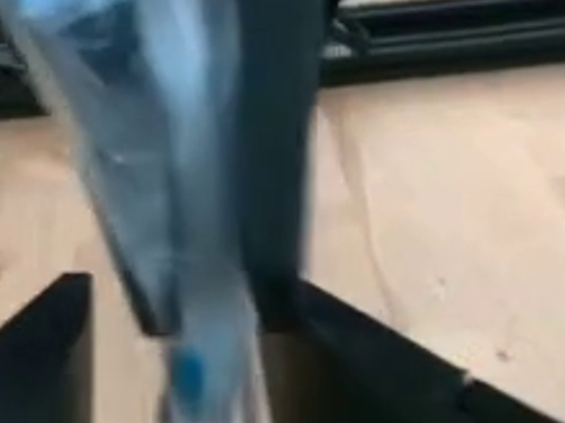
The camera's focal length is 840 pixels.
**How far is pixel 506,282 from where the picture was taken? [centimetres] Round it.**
39

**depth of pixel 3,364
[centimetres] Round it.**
7

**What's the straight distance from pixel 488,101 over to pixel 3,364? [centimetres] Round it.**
46

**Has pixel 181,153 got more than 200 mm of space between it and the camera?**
no

